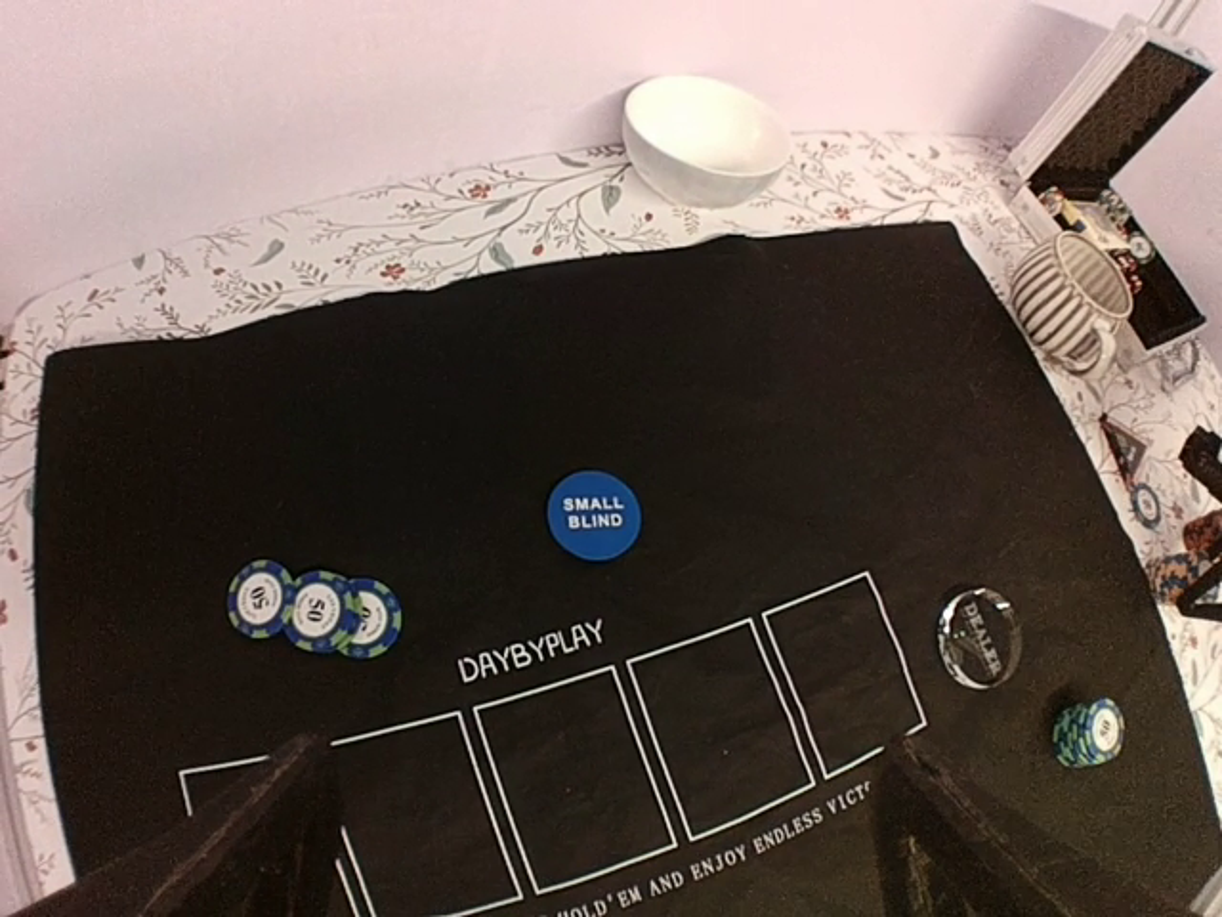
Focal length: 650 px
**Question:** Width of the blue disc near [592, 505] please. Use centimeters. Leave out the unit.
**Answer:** 4.9

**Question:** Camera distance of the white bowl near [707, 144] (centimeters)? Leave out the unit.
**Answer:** 44.7

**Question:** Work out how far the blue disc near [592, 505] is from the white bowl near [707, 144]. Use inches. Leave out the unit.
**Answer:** 11.5

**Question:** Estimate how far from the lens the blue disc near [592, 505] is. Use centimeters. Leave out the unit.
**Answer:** 33.7

